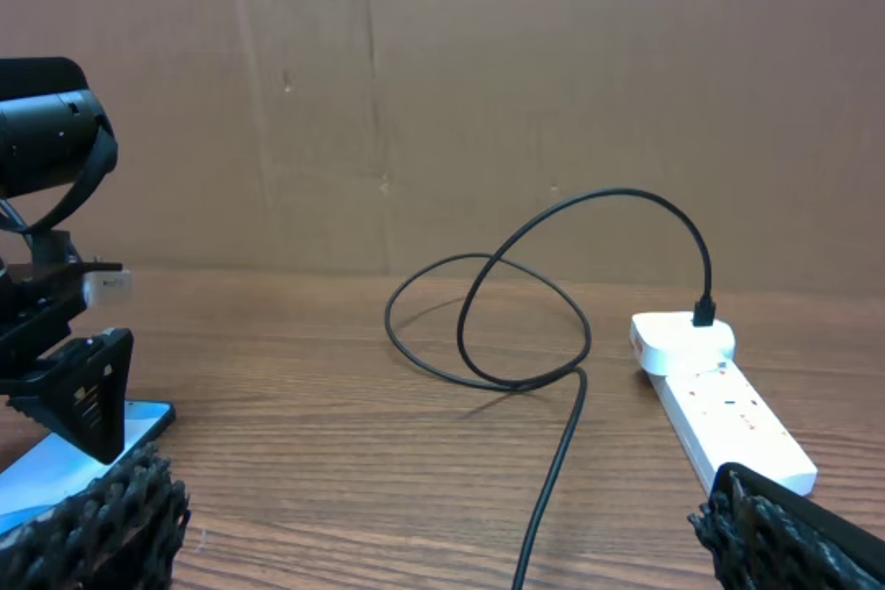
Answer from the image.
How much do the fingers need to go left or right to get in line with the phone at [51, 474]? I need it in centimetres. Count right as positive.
-26
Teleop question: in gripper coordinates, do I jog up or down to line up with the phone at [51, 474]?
down
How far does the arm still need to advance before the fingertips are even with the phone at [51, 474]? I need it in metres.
0.19
